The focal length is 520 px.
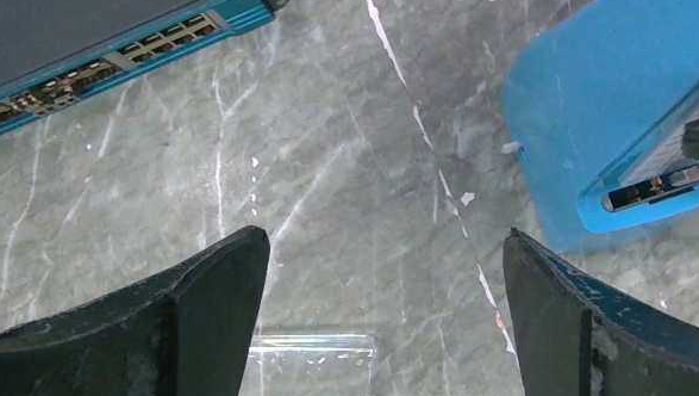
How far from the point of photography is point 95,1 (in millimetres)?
302

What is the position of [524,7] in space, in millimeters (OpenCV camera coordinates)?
(104, -113, 292)

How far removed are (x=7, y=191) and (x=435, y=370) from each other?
0.950 feet

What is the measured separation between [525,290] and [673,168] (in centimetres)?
12.2

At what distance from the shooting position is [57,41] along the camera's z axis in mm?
304

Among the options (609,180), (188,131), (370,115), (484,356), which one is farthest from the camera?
(188,131)

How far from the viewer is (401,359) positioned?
0.286m

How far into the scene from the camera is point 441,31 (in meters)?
0.302

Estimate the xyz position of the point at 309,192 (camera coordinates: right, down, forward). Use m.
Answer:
(-0.023, -0.003, 0.308)

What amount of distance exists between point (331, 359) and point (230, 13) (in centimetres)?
20.6

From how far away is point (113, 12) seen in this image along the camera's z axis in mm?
299

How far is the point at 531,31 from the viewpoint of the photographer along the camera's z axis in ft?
0.952

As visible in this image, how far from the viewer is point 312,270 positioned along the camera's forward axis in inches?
11.89

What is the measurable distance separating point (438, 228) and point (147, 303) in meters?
0.214

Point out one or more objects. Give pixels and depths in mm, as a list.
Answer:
- plastic bag (299, 393): 296 mm

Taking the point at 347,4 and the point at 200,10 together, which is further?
the point at 347,4

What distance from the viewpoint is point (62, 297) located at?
33.3 centimetres

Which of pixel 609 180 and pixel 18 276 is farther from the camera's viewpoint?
pixel 18 276
